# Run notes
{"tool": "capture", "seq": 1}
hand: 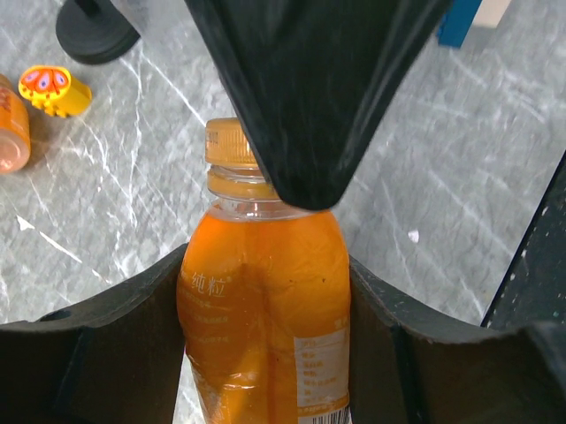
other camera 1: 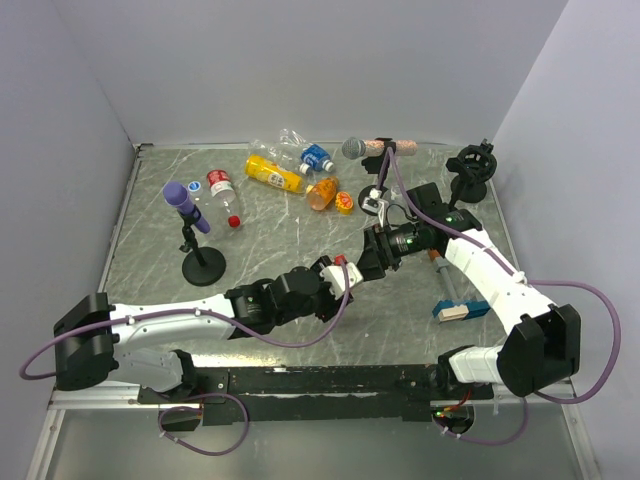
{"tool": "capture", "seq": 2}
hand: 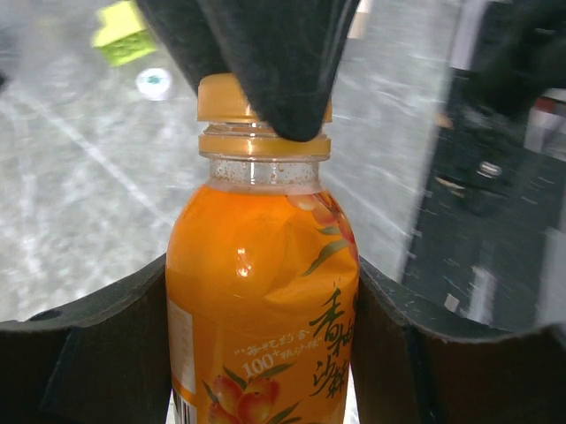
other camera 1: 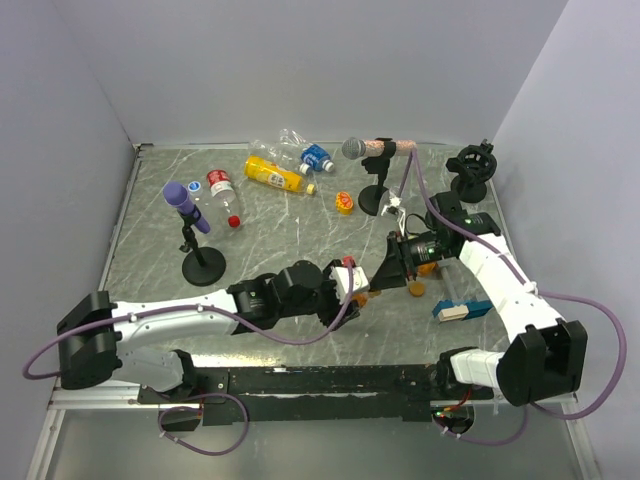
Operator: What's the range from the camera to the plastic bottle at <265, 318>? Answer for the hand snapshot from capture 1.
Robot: It's roughly 10.0 cm from the lens.
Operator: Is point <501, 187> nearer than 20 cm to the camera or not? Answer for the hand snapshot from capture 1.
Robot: no
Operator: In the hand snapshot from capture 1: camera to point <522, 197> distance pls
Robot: Approximately 27.6 cm.
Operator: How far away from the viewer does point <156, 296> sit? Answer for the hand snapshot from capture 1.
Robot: Close to 9.5 cm.
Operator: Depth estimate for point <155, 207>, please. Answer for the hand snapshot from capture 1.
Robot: Roughly 33.4 cm from the viewpoint.
